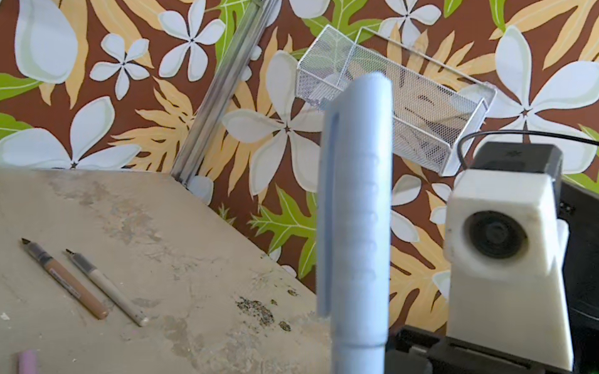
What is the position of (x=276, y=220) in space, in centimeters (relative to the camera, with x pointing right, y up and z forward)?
(-3.9, -6.2, 82.7)

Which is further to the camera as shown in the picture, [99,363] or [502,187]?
[99,363]

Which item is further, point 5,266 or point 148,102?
point 148,102

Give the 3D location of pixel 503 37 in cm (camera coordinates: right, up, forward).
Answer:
(32.1, 21.8, 63.6)

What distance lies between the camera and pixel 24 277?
43.2cm

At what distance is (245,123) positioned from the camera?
0.858 metres

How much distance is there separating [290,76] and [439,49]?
0.909 ft

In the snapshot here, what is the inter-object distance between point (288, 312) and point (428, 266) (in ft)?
0.827

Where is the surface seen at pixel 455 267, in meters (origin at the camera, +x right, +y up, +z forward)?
(0.060, -0.029, 0.153)

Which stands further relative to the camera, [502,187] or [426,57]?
[426,57]

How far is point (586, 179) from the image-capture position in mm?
580

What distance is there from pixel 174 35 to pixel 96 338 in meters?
0.477

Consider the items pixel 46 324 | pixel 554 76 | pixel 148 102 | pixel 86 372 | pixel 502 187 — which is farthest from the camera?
pixel 148 102

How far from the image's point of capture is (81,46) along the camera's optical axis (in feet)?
2.024

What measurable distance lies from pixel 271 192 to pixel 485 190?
70.7 cm

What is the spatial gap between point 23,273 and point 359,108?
1.462 feet

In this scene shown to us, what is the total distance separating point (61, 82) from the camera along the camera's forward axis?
61.9cm

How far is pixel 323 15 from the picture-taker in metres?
0.781

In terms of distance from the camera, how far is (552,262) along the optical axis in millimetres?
127

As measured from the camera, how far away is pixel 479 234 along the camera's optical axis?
138mm

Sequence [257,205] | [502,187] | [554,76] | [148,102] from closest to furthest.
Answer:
[502,187] < [554,76] < [148,102] < [257,205]

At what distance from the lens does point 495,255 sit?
5.40 inches

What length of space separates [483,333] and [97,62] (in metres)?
0.637
